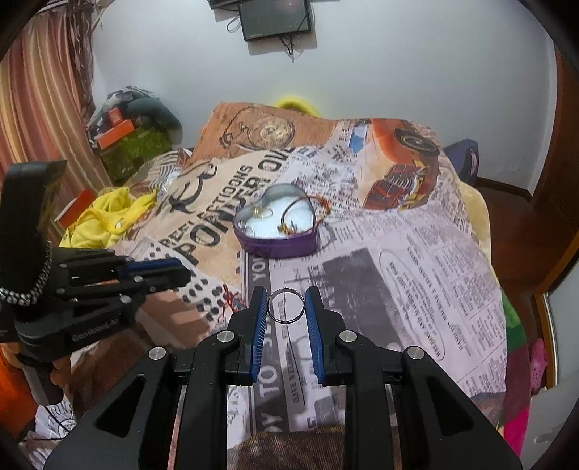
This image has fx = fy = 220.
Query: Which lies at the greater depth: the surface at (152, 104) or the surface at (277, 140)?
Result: From the camera's viewpoint, the farther of the surface at (152, 104) and the surface at (277, 140) is the surface at (152, 104).
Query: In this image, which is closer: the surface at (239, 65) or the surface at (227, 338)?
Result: Between the surface at (239, 65) and the surface at (227, 338), the lens is nearest to the surface at (227, 338).
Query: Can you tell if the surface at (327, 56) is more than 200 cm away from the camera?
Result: No
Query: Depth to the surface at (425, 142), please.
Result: The scene depth at the surface at (425, 142) is 50.2 cm.
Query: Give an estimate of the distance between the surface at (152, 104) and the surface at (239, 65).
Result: As the crow flies, the surface at (152, 104) to the surface at (239, 65) is 69.2 cm.
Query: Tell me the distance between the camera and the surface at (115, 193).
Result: From the look of it, the surface at (115, 193) is 56.2 cm from the camera.
